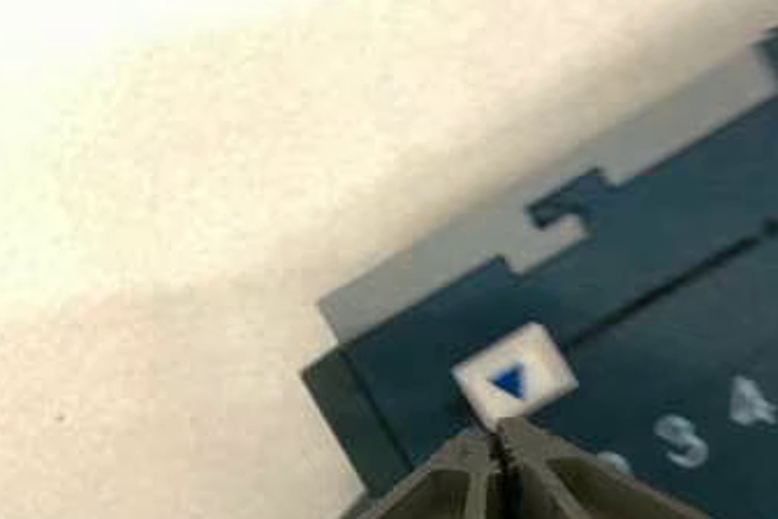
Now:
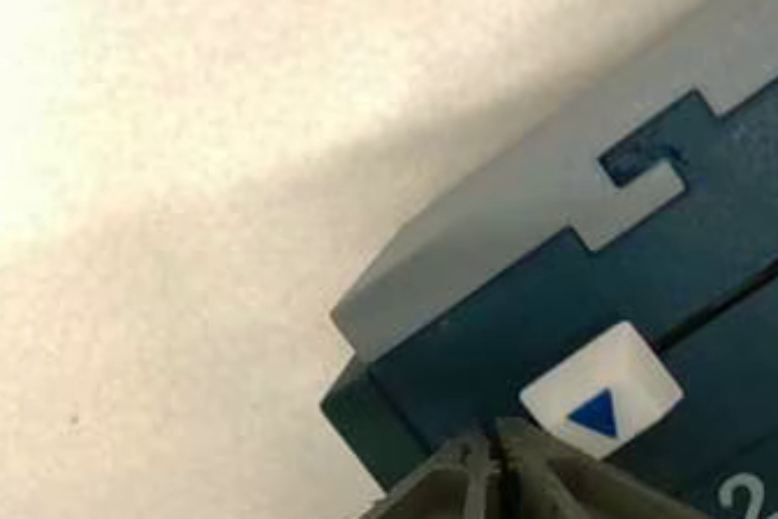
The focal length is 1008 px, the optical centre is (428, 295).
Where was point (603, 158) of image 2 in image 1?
[529, 208]
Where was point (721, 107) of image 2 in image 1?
[615, 181]
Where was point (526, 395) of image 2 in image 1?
[458, 369]
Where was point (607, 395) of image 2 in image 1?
[519, 372]
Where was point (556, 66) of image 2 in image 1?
[502, 166]
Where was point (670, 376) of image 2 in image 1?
[567, 366]
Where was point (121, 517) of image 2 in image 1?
[88, 511]
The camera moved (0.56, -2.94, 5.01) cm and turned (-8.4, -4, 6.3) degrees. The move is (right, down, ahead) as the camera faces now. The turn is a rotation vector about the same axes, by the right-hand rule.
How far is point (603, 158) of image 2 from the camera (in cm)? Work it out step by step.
Match in image 1: (529, 208)
Lens distortion: small
With the camera's turn undone = (529, 208) rotated by (8.4, 4, -6.3) degrees = (585, 40)
Disparity in y = 40 − 158 = -118 px
Pixels from centre = 40 − 295 = -255 px
Depth = (focal length × move down − pixels from centre × move ahead) / disparity = (1008 × (-2.94) − (-255) × 5.01) / (-118) = (-2963.52 − (-1277.55)) / (-118) = -1685.97 / (-118) = 14.3 cm
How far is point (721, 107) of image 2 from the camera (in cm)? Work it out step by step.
Match in image 1: (615, 181)
Lens distortion: small
With the camera's turn undone = (615, 181) rotated by (8.4, 4, -6.3) degrees = (673, 0)
Disparity in y = 0 − 107 = -107 px
Pixels from centre = 0 − 295 = -295 px
Depth = (focal length × move down − pixels from centre × move ahead) / disparity = (1008 × (-2.94) − (-295) × 5.01) / (-107) = (-2963.52 − (-1477.95)) / (-107) = -1485.57 / (-107) = 13.9 cm
